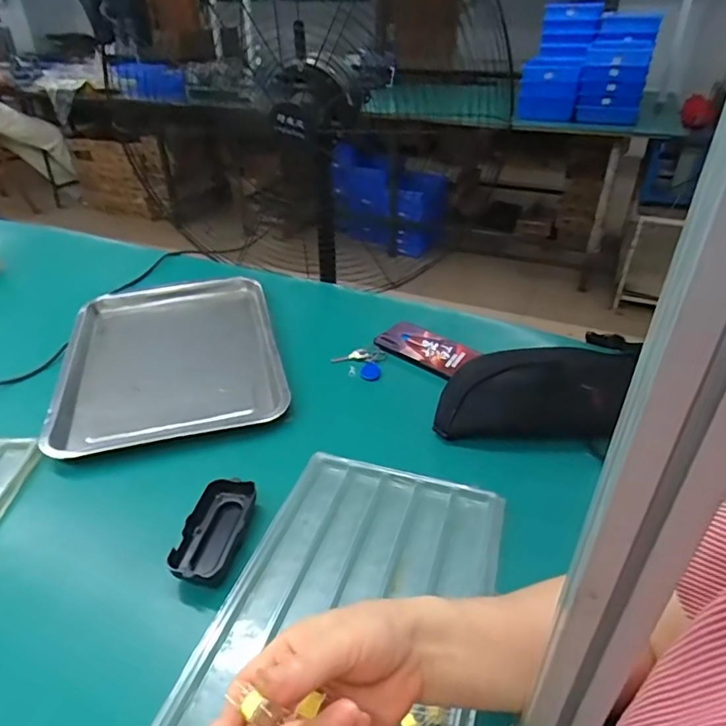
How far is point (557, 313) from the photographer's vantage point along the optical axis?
2.303m

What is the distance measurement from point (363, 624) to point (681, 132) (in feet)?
7.541

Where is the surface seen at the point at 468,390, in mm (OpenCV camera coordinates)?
(115, 30, 576)

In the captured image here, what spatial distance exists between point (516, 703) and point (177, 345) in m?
0.661

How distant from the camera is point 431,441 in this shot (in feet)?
2.042

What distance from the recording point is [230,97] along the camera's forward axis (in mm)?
2605

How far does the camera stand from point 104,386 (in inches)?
28.07

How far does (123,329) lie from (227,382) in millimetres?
229

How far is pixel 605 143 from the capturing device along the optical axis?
214.5cm

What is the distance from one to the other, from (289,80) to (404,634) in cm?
82.6

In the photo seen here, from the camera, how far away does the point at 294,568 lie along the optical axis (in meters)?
0.486

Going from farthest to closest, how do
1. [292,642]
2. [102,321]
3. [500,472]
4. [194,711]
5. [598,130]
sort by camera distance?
[598,130]
[102,321]
[500,472]
[194,711]
[292,642]

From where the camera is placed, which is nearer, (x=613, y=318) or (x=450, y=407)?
(x=450, y=407)

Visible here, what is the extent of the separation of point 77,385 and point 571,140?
2.205 m

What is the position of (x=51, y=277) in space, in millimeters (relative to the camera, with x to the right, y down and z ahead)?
(-582, -161, 984)

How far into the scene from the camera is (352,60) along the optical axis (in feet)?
8.144

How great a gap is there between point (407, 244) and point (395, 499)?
8.226ft

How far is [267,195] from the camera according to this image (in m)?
2.573

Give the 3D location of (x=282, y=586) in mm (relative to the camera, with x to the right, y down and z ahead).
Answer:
(-72, 200, 473)

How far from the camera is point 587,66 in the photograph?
2.219m

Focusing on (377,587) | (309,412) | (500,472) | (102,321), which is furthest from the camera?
(102,321)

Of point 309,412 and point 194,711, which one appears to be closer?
point 194,711

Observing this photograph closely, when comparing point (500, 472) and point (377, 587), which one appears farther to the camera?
point (500, 472)
